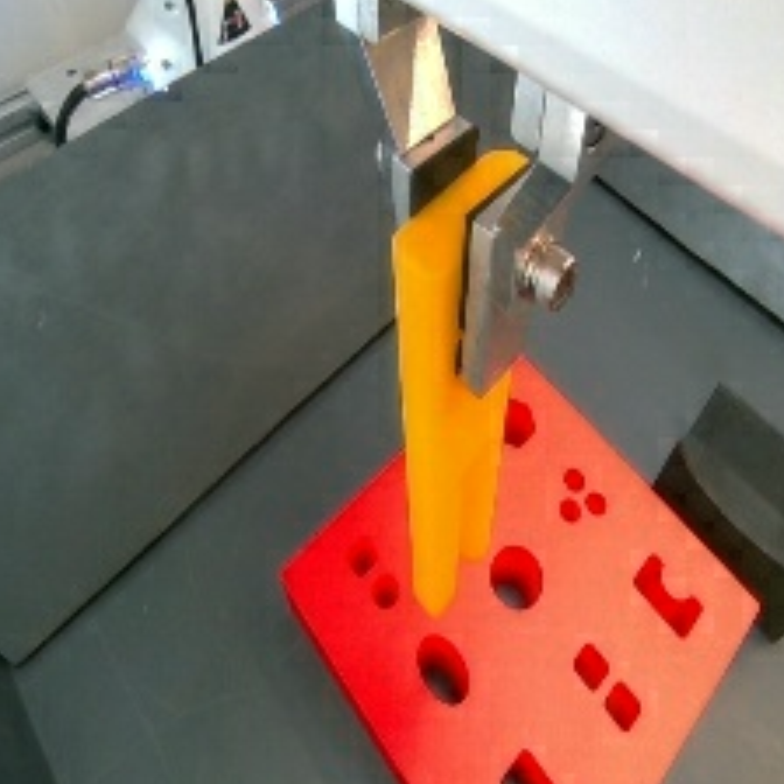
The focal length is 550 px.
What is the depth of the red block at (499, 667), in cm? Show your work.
Actual span ≈ 22.9 cm
Endpoints: (394, 767), (667, 511)
Apparent span = √((667 − 394)² + (767 − 511)²) = 374 px
Distance = focal length × actual span ÷ apparent span = 550 × 22.9 ÷ 374 = 33.7 cm
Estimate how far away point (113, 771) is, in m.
0.354
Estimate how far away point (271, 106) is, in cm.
43.6
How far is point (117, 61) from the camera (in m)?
0.719
